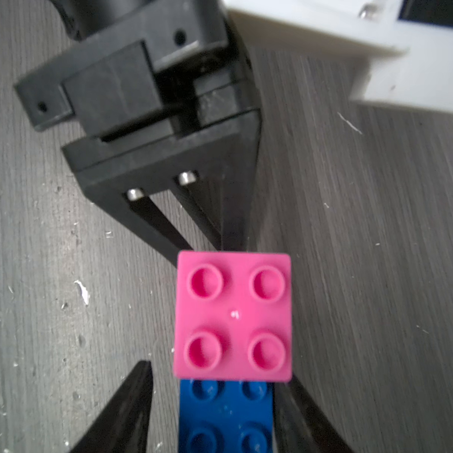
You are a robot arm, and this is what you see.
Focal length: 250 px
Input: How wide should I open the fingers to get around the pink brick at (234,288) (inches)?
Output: About 1.2 in, judging by the image.
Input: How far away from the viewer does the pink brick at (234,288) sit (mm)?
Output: Roughly 70 mm.
